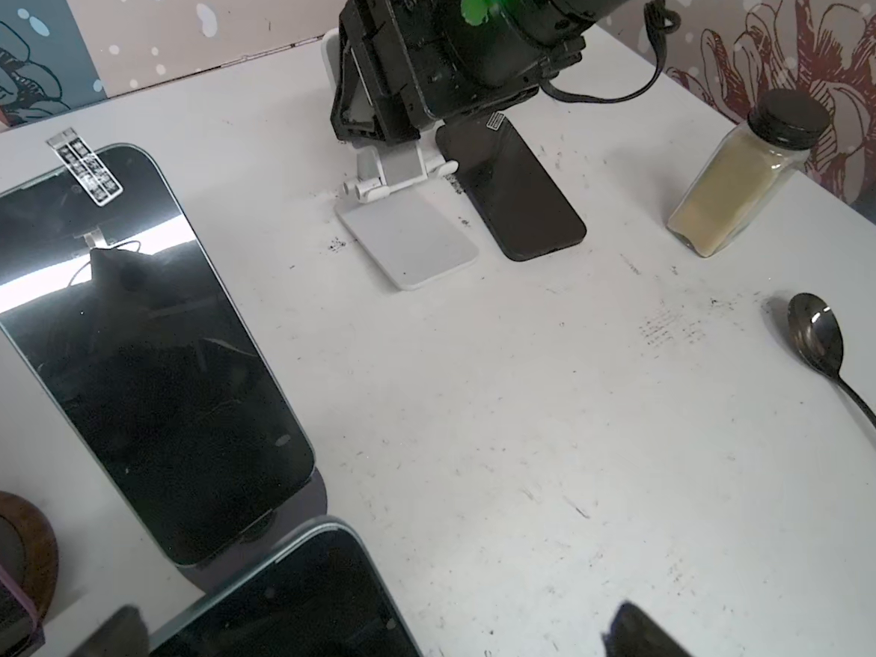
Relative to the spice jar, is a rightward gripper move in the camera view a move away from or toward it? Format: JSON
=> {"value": "toward"}
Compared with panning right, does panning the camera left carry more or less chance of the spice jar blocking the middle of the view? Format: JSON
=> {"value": "less"}
